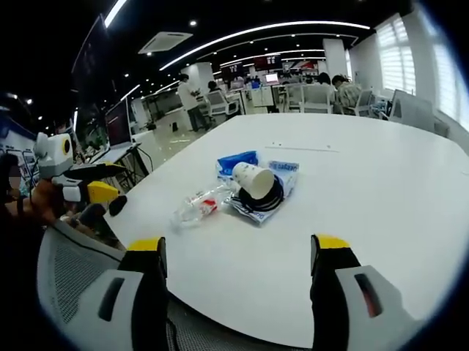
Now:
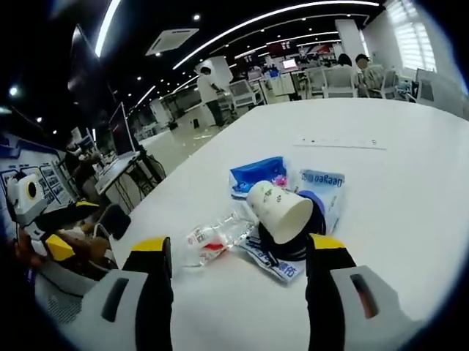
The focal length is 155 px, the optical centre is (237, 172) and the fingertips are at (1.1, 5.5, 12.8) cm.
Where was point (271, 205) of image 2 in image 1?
[248, 172]
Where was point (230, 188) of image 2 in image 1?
[217, 172]
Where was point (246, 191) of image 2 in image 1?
[229, 174]
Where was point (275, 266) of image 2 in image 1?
[251, 212]
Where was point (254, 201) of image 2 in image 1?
[237, 172]
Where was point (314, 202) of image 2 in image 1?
[276, 176]
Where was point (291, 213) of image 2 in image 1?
[260, 176]
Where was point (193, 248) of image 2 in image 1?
[193, 204]
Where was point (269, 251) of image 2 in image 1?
[246, 204]
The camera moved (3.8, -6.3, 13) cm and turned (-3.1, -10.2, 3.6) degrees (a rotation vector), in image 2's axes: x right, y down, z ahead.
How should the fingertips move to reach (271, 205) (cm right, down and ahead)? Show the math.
Match in image 1: (248, 172)
Lens distortion: small
With the camera's turn undone = (248, 172) rotated by (3.1, 10.2, -3.6) degrees = (276, 162)
Disparity in y = 162 - 205 = -43 px
Pixels from centre = 162 - 172 = -10 px
Depth = (focal length * move down - pixels from centre * move ahead) / disparity = (155 * (-6.3) - (-10) * 13) / (-43) = (-976.5 - (-130)) / (-43) = -846.5 / (-43) = 19.7 cm
Right of the camera: about 4.5 cm
Down from the camera: about 4.3 cm
From the fingertips = (right, down, depth) - fingertips = (4.5, 4.3, 19.7) - (1.1, 5.5, 12.8) = (3.4, -1.2, 6.9) cm
Between the fingers? no
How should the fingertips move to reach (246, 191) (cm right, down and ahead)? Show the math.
Match in image 1: (229, 174)
Lens distortion: small
With the camera's turn undone = (229, 174) rotated by (3.1, 10.2, -3.6) degrees = (257, 165)
Disparity in y = 165 - 191 = -26 px
Pixels from centre = 165 - 172 = -7 px
Depth = (focal length * move down - pixels from centre * move ahead) / disparity = (155 * (-6.3) - (-7) * 13) / (-26) = (-976.5 - (-91)) / (-26) = -885.5 / (-26) = 34.1 cm
Right of the camera = (x - centre x) * depth / focal length = (246 - 237) * 34.1 / 155 = 2.0 cm
Down from the camera = (y - centre y) * depth / focal length = (191 - 172) * 34.1 / 155 = 4.2 cm
From the fingertips = (right, down, depth) - fingertips = (2.0, 4.2, 34.1) - (1.1, 5.5, 12.8) = (0.9, -1.3, 21.3) cm
Between the fingers? no
